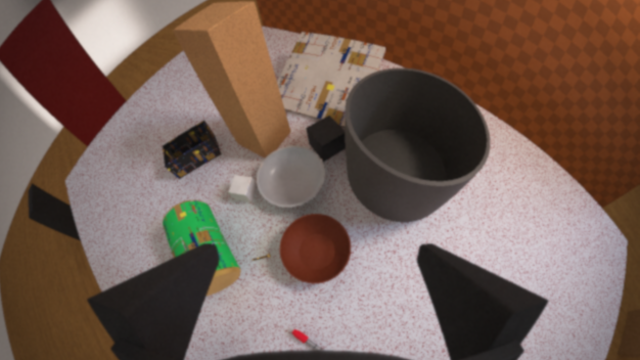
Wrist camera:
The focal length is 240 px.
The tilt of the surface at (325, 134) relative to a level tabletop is 0°.
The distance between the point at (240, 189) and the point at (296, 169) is 88 mm.
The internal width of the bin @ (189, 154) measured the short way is 45 mm.
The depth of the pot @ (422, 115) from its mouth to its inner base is 119 mm.
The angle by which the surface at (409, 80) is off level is 89°.
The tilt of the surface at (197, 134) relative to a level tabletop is 90°.
